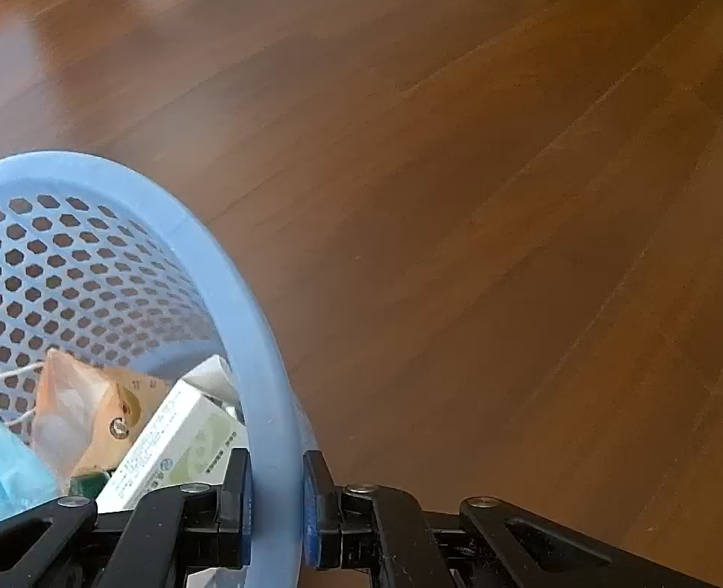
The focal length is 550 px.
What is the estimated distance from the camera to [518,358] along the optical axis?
336 mm

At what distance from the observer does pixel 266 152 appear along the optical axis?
37.7cm

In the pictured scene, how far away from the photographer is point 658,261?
1.262 ft

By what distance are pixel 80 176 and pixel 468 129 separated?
0.33 metres

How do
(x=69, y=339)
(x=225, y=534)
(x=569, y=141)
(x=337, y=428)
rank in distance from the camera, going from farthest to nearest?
(x=569, y=141) > (x=337, y=428) > (x=69, y=339) > (x=225, y=534)

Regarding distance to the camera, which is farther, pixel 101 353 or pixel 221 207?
pixel 221 207

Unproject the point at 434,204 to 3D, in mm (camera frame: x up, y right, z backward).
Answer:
(60, 50, -376)

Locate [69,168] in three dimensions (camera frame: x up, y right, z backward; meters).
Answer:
(0.036, -0.079, -0.138)

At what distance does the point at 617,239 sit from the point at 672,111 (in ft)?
0.64

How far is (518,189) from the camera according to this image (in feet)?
1.29

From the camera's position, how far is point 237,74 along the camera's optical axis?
0.41m

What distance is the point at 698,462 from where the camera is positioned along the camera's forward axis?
1.048ft

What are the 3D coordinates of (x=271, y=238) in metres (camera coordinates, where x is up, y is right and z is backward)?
(0.035, -0.056, -0.346)

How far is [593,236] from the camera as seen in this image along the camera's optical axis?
0.38m

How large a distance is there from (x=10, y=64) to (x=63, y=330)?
1.101ft

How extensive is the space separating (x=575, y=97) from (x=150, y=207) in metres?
0.43

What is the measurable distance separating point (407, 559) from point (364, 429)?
0.775ft

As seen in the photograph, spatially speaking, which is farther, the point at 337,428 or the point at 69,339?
the point at 337,428

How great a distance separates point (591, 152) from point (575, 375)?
0.632 ft

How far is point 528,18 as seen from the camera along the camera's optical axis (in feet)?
1.61

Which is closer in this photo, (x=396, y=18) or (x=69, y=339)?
(x=69, y=339)

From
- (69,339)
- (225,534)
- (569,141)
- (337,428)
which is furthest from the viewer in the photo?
(569,141)

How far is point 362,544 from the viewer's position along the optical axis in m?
0.09
